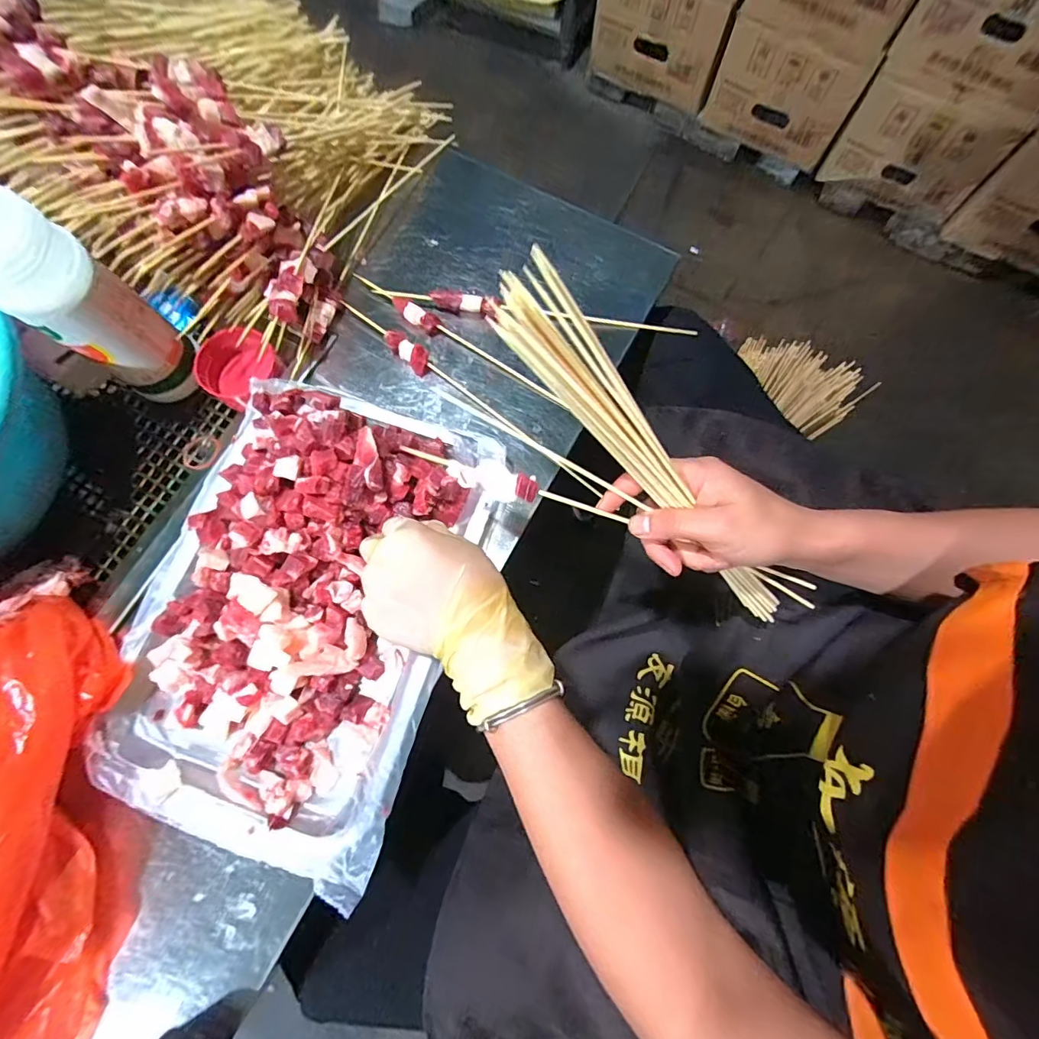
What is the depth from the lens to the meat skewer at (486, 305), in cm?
40.9
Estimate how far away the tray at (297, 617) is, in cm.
32.7
